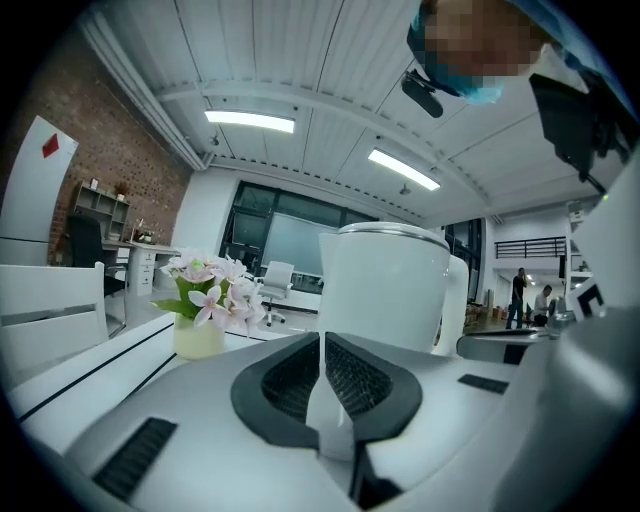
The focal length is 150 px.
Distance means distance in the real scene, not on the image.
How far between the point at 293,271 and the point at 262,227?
1.227 metres

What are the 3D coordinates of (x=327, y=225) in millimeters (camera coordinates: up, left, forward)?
(778, -105, 3595)

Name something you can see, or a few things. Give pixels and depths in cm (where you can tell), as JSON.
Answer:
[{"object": "brick wall", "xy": [110, 169]}, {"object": "swivel chair", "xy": [274, 283], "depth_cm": 243.9}]

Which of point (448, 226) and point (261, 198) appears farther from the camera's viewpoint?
point (448, 226)

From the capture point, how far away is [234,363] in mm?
85

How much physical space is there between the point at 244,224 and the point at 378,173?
117.81 inches

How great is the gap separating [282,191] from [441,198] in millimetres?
3554

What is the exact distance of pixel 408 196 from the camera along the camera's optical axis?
292.5 centimetres

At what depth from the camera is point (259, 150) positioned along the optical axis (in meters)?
2.401

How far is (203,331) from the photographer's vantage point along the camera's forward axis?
0.192m

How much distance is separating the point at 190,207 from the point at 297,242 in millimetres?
2550

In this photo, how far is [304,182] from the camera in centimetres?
307.8

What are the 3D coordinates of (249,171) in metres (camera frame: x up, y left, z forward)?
(1.865, 1.592, 2.811)

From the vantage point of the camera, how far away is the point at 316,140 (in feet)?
6.600

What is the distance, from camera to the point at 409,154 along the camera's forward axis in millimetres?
1810

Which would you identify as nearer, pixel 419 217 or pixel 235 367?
pixel 235 367

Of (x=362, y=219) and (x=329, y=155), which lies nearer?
(x=329, y=155)

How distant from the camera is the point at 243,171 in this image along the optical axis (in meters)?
2.808
